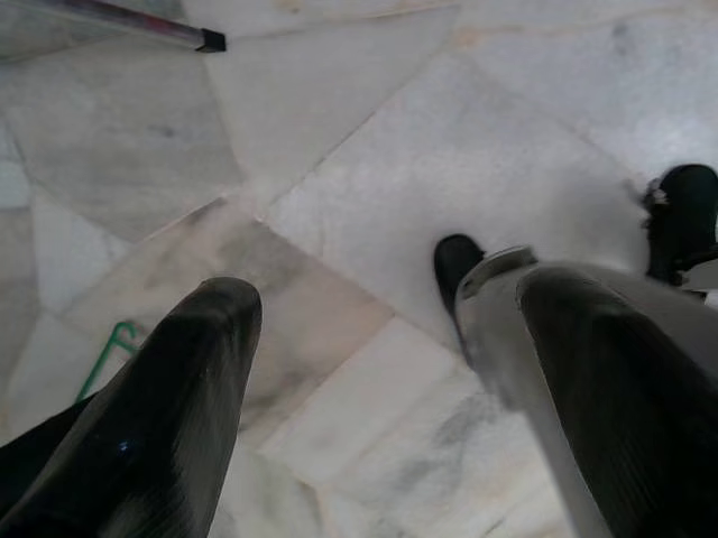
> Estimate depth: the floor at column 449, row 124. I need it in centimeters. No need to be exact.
approximately 59 cm
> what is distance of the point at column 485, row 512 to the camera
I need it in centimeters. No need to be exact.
approximately 68 cm
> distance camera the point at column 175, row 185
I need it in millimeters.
approximately 640 mm
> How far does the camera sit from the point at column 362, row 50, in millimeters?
approximately 583 mm
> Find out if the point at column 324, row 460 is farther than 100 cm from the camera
no
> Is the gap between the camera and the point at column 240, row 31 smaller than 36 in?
yes
